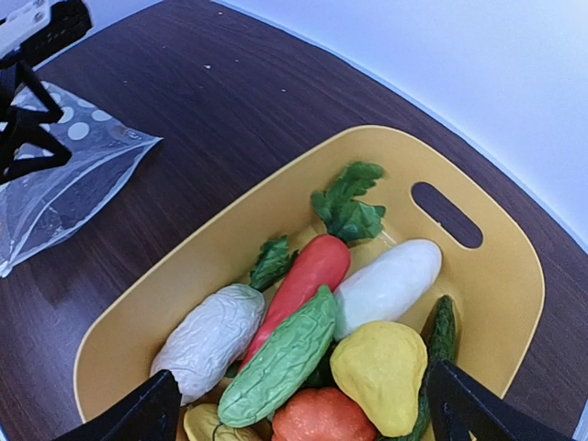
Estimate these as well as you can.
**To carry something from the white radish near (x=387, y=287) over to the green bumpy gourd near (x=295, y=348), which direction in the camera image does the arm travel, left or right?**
left

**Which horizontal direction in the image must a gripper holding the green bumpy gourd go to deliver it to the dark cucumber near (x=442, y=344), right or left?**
right

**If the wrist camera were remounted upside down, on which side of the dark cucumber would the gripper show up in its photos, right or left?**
right

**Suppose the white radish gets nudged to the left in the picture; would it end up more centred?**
yes

